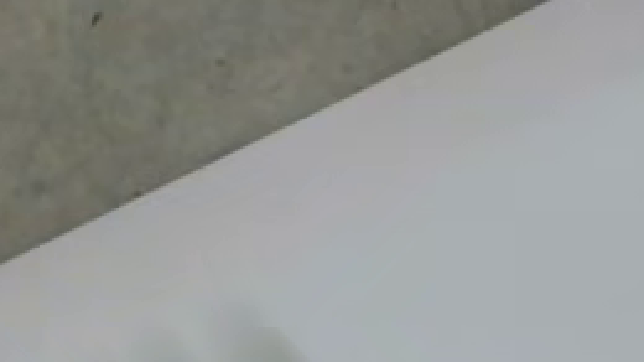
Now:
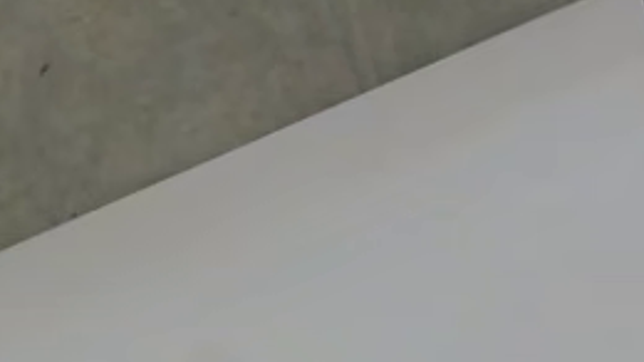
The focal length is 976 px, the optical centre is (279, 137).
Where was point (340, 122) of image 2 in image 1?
[451, 71]
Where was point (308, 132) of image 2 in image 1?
[413, 84]
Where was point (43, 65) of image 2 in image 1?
[95, 15]
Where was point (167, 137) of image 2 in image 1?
[243, 97]
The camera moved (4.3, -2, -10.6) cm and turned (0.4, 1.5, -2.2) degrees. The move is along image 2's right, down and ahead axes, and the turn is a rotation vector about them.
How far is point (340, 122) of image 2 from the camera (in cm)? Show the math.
In image 1: (451, 71)
Lens distortion: small
Without the rotation = (451, 71) rotated by (-0.4, -1.5, 2.2) degrees = (427, 84)
Parallax in x = 427 - 340 = 87 px
Pixels from centre = 427 - 279 = 148 px
Depth = (focal length * move right - pixels from centre * move ahead) / parallax = (976 * 4.3 - 148 * (-10.6)) / 87 = (4196.8 - (-1568.8)) / 87 = 5765.6 / 87 = 66.3 cm
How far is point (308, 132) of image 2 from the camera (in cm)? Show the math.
In image 1: (413, 84)
Lens distortion: small
Without the rotation = (413, 84) rotated by (-0.4, -1.5, 2.2) degrees = (389, 96)
Parallax in x = 389 - 308 = 81 px
Pixels from centre = 389 - 279 = 110 px
Depth = (focal length * move right - pixels from centre * move ahead) / parallax = (976 * 4.3 - 110 * (-10.6)) / 81 = (4196.8 - (-1166)) / 81 = 5362.8 / 81 = 66.2 cm
